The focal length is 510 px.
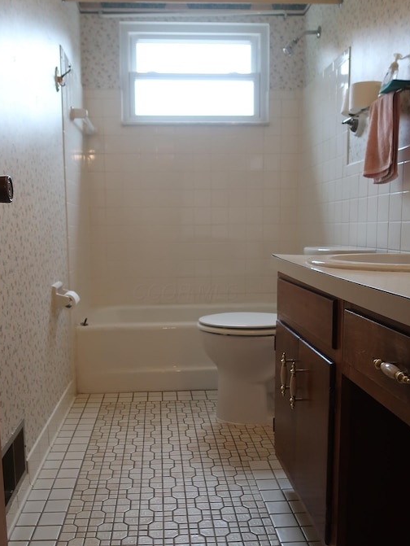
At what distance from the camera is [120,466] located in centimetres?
193

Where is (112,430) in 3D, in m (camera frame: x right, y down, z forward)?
(-0.42, 0.72, 2.29)

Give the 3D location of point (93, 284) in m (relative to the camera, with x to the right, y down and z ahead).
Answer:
(-0.77, 0.08, 3.47)

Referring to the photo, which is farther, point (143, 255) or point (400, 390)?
point (143, 255)

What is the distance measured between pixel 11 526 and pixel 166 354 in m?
1.45

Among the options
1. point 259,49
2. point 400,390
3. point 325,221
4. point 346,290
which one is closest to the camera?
point 400,390

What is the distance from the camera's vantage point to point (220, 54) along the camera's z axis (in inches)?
138

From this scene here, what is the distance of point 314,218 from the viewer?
10.5 feet

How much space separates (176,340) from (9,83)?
1.65 meters

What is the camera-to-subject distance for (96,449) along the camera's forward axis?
2.08 m

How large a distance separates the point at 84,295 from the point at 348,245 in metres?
1.60

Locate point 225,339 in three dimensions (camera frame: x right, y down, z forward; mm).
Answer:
(93, 302, 2298)

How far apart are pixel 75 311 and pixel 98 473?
1.12 meters

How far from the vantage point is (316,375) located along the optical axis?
127 centimetres

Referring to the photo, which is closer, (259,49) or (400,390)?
(400,390)

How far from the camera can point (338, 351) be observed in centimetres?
115

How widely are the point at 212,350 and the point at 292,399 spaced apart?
939 mm

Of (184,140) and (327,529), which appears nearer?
(327,529)

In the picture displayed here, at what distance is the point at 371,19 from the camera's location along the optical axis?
7.53 ft

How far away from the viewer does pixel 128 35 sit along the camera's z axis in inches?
134

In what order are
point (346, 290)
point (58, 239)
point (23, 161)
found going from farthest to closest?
point (58, 239) → point (23, 161) → point (346, 290)

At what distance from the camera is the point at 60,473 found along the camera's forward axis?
6.16ft

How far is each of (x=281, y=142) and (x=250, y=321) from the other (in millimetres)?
1625
